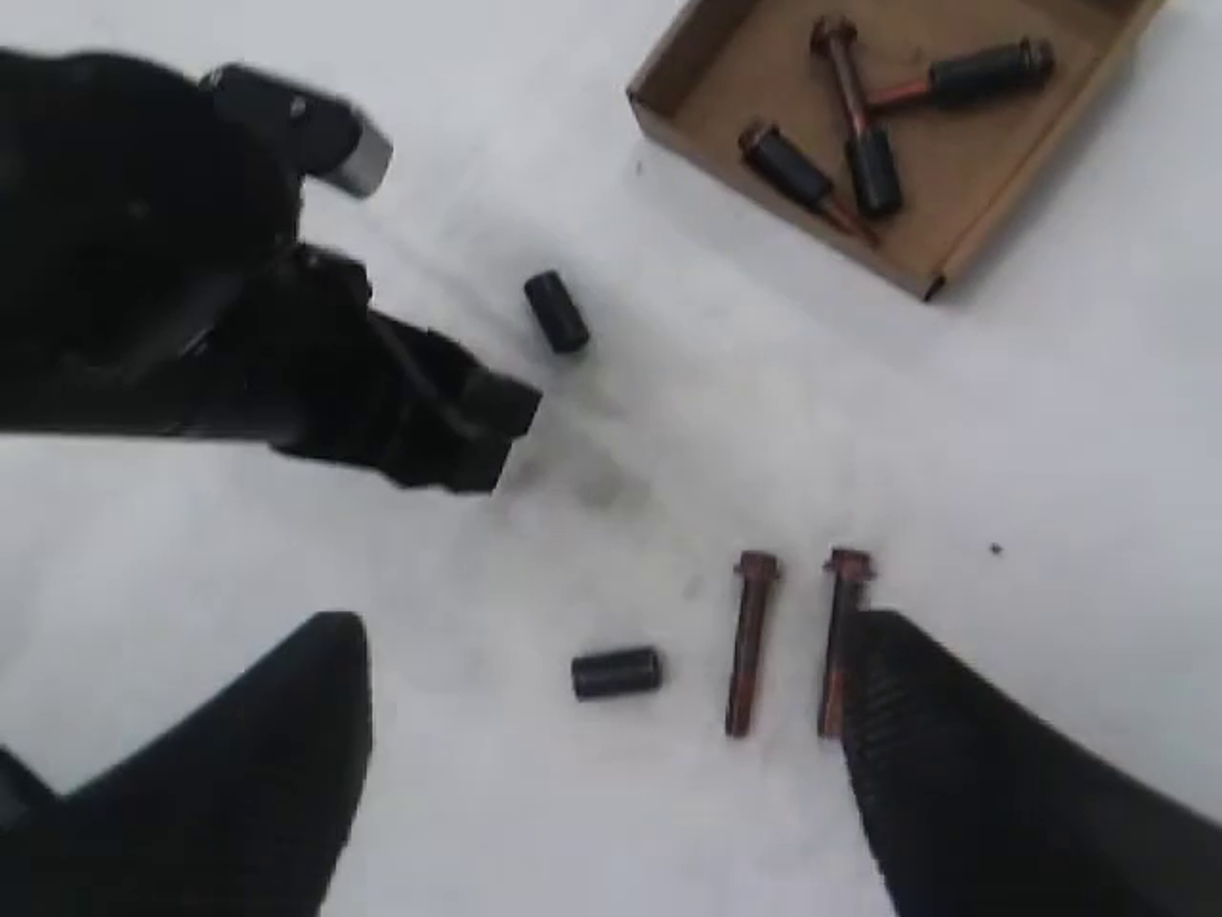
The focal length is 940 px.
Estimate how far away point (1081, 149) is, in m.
0.388
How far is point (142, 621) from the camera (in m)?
0.444
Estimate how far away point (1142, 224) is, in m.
0.378
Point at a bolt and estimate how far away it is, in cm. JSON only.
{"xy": [757, 568], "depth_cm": 37.4}
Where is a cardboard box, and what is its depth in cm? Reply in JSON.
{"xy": [732, 62], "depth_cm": 42.3}
